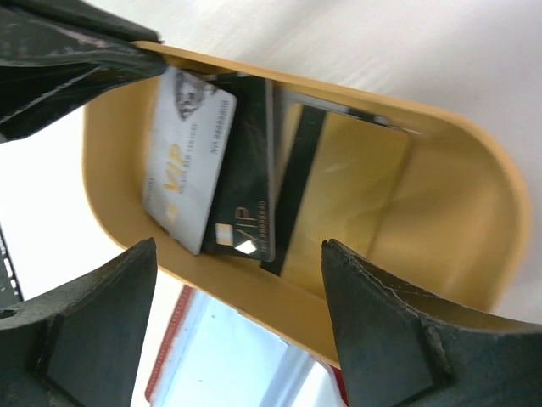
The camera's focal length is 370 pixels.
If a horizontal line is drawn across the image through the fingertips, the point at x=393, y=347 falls below it.
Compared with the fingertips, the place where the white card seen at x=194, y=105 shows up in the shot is higher.
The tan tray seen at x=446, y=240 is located 85 millimeters from the end effector's fingertips.
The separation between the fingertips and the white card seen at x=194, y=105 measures 69 millimeters.
